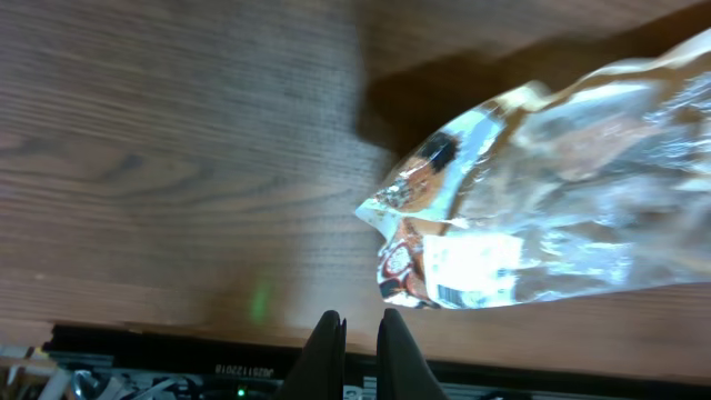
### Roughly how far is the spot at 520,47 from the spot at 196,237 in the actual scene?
Approximately 179 millimetres.

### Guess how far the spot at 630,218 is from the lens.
Approximately 143 millimetres.

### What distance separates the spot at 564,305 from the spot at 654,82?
Approximately 193 millimetres.

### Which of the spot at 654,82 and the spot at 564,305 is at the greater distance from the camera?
The spot at 564,305.

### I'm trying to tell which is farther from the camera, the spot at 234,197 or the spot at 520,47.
The spot at 234,197.

